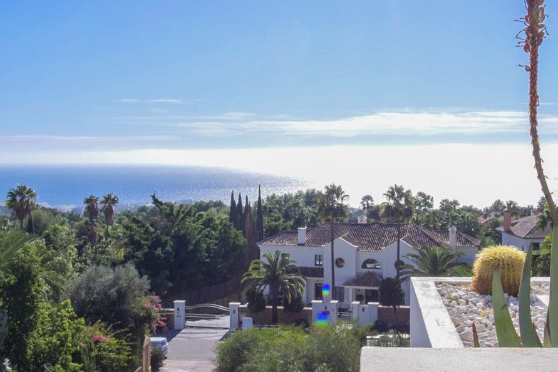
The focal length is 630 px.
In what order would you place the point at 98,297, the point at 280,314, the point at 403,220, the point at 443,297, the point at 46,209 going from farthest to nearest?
the point at 46,209, the point at 403,220, the point at 280,314, the point at 98,297, the point at 443,297

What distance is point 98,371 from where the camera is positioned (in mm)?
19608

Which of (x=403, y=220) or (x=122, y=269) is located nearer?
(x=122, y=269)

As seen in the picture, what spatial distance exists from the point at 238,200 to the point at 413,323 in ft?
133

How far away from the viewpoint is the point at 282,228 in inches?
2228

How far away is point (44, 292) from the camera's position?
17.8m

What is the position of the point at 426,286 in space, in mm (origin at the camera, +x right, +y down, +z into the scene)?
(2689, 1818, 11441)

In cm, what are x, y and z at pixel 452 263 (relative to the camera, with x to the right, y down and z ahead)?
(888, 392, 3196)

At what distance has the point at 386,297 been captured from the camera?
114ft

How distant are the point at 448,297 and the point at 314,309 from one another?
20.6 m

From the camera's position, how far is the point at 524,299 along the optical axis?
5556 mm

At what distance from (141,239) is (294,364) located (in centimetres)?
2355

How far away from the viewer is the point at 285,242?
40982mm

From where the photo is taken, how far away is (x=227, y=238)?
42.7 m

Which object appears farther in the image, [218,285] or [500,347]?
[218,285]

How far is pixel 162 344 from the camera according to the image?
85.5 ft

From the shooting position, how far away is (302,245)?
39724mm

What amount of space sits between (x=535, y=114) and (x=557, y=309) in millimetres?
1740

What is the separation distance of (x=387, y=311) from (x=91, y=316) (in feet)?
41.4

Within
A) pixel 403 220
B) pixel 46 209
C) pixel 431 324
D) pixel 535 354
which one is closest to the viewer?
pixel 535 354

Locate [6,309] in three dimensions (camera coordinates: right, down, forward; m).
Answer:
(-6.62, 3.00, 16.11)

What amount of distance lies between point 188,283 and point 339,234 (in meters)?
9.85

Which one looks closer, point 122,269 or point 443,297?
point 443,297
